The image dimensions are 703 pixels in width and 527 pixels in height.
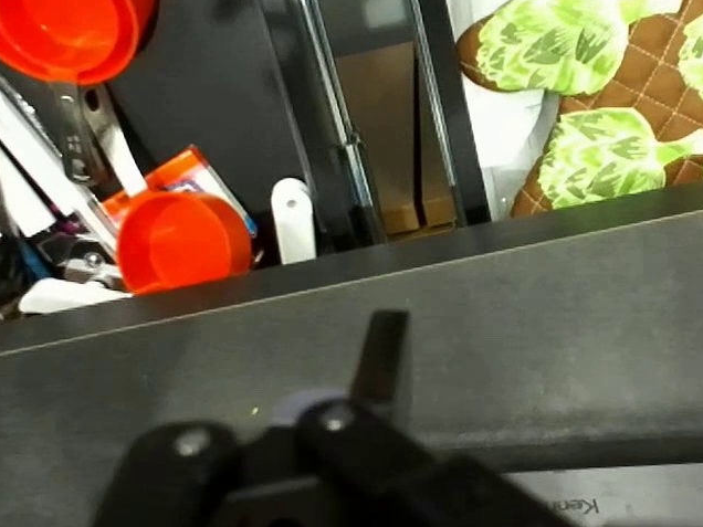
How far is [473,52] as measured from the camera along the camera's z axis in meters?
0.45

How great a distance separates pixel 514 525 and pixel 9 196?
1.707 ft

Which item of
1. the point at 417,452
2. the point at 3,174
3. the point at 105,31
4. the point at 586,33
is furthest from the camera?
the point at 3,174

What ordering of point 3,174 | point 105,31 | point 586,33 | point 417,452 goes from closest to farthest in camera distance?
point 417,452 < point 586,33 < point 105,31 < point 3,174

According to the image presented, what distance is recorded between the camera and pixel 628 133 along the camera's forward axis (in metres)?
0.45

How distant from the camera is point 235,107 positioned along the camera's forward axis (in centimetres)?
52.8

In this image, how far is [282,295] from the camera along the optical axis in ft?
1.40

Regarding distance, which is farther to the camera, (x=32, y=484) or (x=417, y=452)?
(x=32, y=484)

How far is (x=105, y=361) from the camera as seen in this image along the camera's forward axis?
1.485ft

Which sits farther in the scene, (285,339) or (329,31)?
(329,31)

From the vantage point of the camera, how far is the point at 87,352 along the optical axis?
451 millimetres

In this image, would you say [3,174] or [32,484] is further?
[3,174]

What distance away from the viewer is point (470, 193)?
18.70 inches

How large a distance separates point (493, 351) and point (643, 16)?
200 millimetres

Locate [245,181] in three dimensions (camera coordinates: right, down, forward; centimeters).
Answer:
(-6.7, -5.3, 54.7)

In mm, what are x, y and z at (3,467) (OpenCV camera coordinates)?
(-190, 114, 489)

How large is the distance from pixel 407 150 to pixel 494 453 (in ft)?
0.63

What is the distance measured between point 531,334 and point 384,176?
155mm

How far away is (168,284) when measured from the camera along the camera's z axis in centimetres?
53.8

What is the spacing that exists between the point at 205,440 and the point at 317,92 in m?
0.42

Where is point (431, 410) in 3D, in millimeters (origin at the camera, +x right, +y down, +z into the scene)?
(45, 82, 452)

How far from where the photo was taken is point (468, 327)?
1.399 ft

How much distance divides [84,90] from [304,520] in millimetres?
447
